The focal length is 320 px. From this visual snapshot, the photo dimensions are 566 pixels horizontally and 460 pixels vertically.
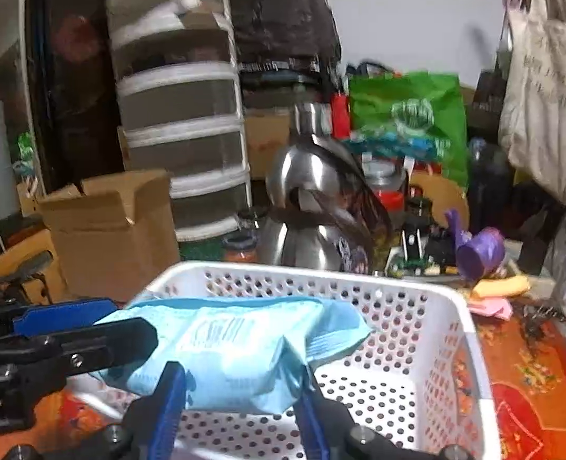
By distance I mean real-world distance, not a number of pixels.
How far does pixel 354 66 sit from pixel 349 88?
9.42 inches

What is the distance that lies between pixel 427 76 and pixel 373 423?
0.94 m

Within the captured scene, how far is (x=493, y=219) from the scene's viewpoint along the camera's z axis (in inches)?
35.41

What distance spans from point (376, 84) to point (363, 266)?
77.0cm

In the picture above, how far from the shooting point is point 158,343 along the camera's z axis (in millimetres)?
130

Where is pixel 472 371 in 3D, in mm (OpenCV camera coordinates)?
(140, 92, 186)

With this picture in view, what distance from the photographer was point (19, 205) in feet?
3.51

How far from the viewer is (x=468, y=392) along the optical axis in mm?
180

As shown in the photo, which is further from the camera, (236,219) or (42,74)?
(42,74)

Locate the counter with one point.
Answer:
[557,452]

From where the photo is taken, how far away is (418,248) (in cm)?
49.9

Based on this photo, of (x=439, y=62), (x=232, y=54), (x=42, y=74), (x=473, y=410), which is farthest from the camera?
(x=439, y=62)

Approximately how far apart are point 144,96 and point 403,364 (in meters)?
0.56

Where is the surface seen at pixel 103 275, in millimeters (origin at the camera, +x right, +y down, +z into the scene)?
(-297, 68, 474)

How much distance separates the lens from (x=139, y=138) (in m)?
0.52

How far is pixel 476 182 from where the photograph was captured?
91.2 cm

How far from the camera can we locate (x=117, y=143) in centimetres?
107.3

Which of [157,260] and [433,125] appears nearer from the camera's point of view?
[157,260]
